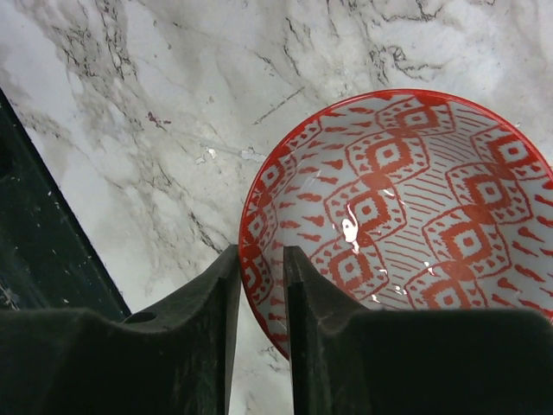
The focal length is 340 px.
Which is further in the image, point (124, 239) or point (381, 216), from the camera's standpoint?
point (124, 239)

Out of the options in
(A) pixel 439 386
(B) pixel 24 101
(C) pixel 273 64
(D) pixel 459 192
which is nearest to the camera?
(A) pixel 439 386

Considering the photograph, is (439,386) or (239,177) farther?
(239,177)

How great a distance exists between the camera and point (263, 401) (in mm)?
203

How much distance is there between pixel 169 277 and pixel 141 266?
0.019m

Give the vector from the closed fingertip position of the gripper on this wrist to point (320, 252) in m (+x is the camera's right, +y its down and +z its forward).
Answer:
(0.027, 0.002, 0.009)

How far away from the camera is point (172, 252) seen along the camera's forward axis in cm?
19.8

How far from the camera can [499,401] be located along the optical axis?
0.097ft

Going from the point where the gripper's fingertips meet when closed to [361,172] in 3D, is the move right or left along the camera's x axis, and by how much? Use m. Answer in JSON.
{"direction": "right", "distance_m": 0.044}

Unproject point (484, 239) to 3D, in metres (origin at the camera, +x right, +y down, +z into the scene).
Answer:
(0.089, 0.013, 0.145)

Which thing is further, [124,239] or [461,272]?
[124,239]

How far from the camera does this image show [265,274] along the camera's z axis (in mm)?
141

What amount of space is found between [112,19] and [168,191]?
9.9cm

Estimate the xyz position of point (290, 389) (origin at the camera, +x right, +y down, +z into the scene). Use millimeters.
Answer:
(7, 106, 199)

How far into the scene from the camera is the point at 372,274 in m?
0.158

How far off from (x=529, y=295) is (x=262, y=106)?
14.6 cm

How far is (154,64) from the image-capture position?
18.5 centimetres

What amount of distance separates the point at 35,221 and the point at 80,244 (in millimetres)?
32

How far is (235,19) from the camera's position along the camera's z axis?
0.176 m

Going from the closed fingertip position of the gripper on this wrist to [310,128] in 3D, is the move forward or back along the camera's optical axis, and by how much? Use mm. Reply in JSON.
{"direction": "back", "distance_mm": 22}

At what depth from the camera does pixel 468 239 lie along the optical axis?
0.148 meters

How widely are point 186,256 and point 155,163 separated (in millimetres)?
56

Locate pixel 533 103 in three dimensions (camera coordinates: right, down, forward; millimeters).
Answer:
(123, -51, 162)

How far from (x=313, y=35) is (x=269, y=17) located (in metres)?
0.025

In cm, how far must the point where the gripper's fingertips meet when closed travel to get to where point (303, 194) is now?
3.1

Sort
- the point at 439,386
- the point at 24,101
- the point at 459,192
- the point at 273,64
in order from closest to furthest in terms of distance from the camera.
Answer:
the point at 439,386 < the point at 459,192 < the point at 273,64 < the point at 24,101

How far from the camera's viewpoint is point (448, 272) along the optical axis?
0.151 metres
